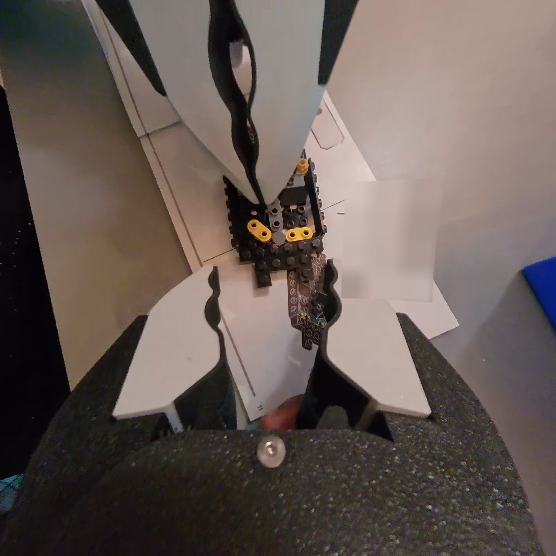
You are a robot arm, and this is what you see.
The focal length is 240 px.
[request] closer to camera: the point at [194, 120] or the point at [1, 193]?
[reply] point at [194, 120]
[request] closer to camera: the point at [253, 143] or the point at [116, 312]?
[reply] point at [253, 143]
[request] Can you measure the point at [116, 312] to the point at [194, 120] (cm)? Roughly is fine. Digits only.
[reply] 12
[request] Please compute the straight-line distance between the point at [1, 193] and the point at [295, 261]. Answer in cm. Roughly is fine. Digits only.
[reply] 20
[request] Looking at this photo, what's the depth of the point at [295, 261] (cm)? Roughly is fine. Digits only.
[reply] 14
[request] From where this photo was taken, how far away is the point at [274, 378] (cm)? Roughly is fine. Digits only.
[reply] 14
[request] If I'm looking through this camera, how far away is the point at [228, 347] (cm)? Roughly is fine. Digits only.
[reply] 14
